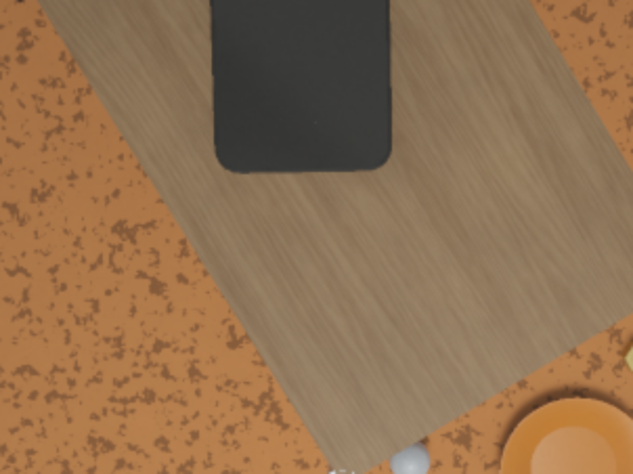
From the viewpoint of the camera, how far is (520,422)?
78.7 centimetres

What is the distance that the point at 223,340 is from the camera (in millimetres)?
827

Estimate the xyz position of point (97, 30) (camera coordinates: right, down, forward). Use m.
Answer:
(-0.096, -0.091, 0.340)

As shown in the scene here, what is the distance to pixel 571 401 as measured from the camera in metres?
0.781

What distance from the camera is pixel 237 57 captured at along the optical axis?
0.328m

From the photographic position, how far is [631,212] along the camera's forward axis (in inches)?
12.85

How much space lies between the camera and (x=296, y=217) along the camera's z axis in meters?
0.338

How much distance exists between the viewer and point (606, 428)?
0.791m

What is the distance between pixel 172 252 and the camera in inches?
32.46

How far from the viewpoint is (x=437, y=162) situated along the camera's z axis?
0.332 m
